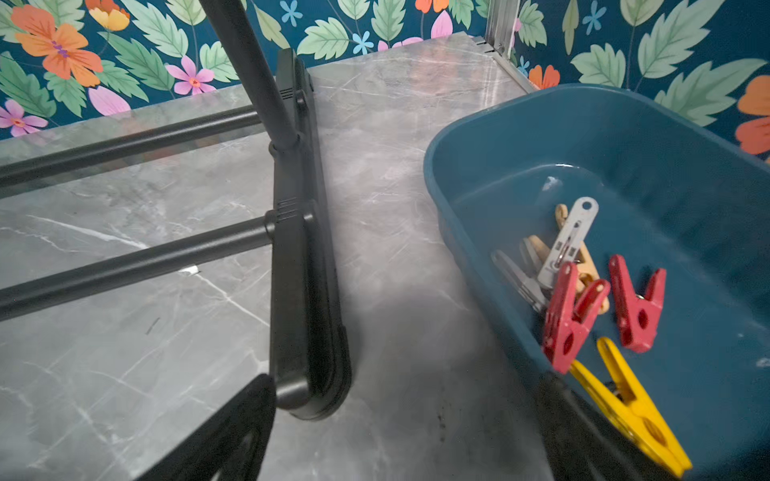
### If I want the jaws centered on the blue bin at [433, 166] vertically in the wrist view, how far up or down do I go? Answer in meters. No need to be exact. Count up as positive.
0.05

